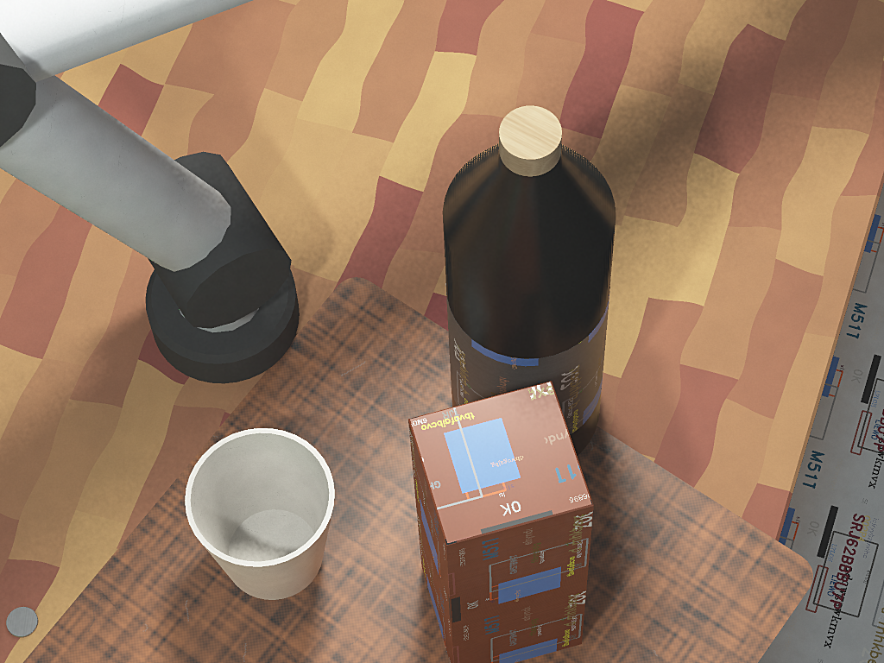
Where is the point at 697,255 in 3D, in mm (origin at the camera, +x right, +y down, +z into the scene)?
(157, -46, 1428)

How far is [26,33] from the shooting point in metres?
1.053

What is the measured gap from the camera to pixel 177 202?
48.64 inches

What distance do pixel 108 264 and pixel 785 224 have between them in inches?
16.51

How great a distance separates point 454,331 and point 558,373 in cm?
6.0

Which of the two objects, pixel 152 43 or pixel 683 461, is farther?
pixel 152 43

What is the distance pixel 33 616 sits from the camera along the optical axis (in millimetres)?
1331

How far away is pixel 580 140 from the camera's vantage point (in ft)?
4.813

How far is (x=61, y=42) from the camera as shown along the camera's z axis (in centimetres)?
106.4

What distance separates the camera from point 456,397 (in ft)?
4.375

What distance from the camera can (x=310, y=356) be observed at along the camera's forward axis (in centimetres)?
140.3

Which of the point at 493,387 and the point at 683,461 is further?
the point at 683,461

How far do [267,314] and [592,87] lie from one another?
0.270 m

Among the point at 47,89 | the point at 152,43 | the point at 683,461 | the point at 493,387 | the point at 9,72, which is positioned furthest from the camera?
the point at 152,43

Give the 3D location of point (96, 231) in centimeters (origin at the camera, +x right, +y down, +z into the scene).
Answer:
(-21.5, -6.2, 144.6)

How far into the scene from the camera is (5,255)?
1.440m

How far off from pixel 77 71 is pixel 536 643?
19.42 inches
